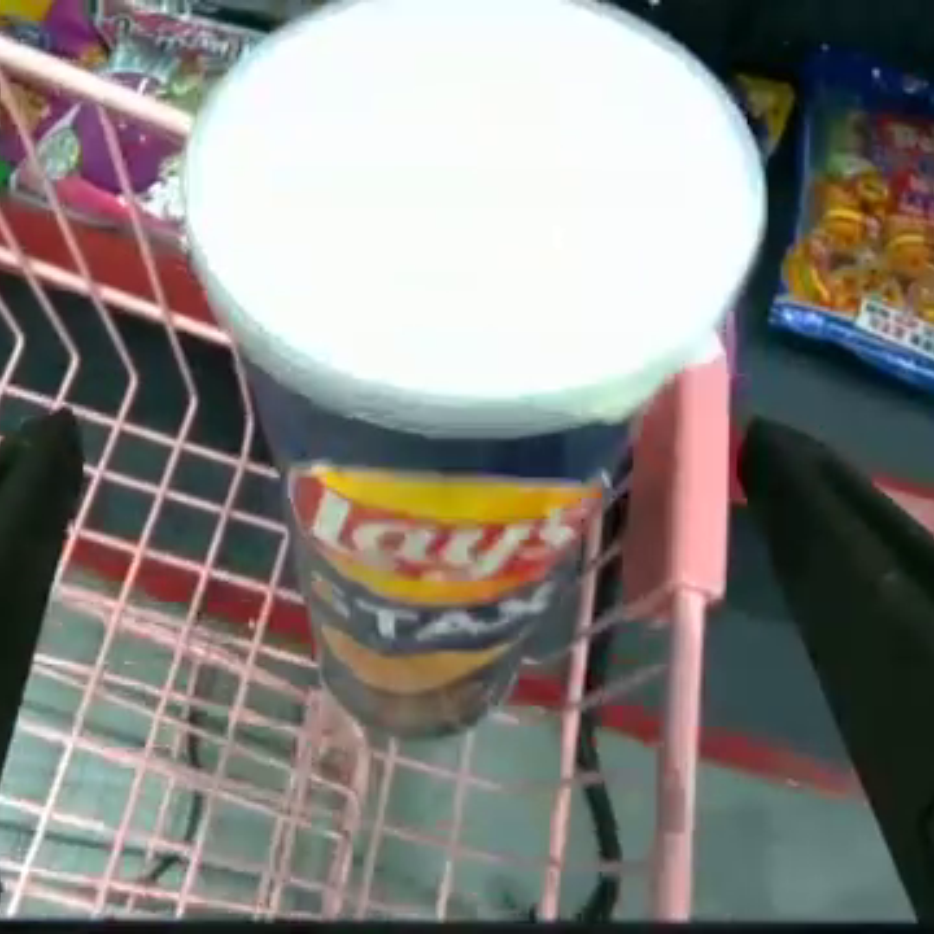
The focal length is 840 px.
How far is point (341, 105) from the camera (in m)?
0.109
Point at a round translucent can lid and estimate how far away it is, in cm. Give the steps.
Position in the image: (476, 169)
Endpoints: (188, 217), (761, 217)
Span in the image = 761 − 188 = 573 px
Physical span ≈ 7.1 cm
Depth = focal length × physical span / span in the image = 840 × 7.1 / 573 = 10.4 cm
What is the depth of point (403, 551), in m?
0.130
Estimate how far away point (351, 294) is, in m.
0.099
